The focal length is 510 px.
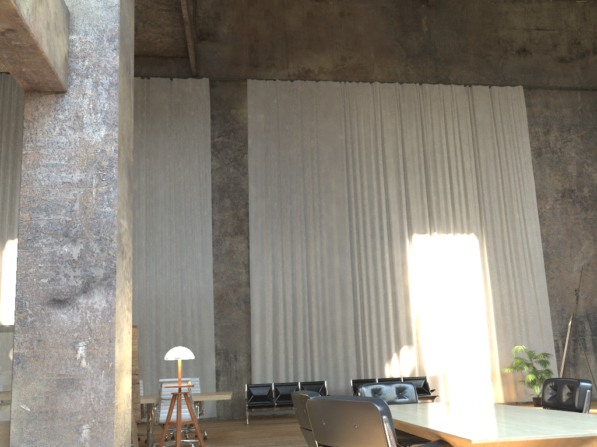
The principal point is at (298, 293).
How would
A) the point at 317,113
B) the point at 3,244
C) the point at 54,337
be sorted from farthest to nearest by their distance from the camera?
1. the point at 317,113
2. the point at 3,244
3. the point at 54,337

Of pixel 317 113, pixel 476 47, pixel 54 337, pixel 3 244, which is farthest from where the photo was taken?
pixel 476 47

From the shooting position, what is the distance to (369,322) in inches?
501

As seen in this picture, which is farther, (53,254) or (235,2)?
(235,2)

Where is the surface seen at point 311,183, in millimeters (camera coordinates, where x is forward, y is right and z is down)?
(13166, 322, -2822)

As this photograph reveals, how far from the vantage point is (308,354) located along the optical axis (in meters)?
12.4

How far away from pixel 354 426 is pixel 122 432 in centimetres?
221

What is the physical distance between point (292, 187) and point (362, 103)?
3.07 meters

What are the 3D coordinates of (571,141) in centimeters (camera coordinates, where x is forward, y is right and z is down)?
(1439, 767, -426)

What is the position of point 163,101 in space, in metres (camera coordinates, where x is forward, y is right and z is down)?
(13.05, -3.44, -4.88)

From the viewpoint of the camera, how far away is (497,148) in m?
13.9

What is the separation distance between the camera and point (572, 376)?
1327 cm

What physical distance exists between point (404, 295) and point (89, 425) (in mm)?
10179

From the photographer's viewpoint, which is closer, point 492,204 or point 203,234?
point 203,234

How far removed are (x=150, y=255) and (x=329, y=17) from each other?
823 centimetres

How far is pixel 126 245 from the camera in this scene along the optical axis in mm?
4297

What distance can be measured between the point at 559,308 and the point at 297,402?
11957 mm

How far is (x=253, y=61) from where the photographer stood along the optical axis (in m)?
13.7

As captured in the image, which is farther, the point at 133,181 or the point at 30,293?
the point at 133,181

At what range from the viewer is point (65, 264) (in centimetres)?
388

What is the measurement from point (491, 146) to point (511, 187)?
1237 millimetres

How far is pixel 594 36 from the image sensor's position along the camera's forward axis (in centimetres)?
1504

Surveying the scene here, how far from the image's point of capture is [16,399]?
3684 millimetres
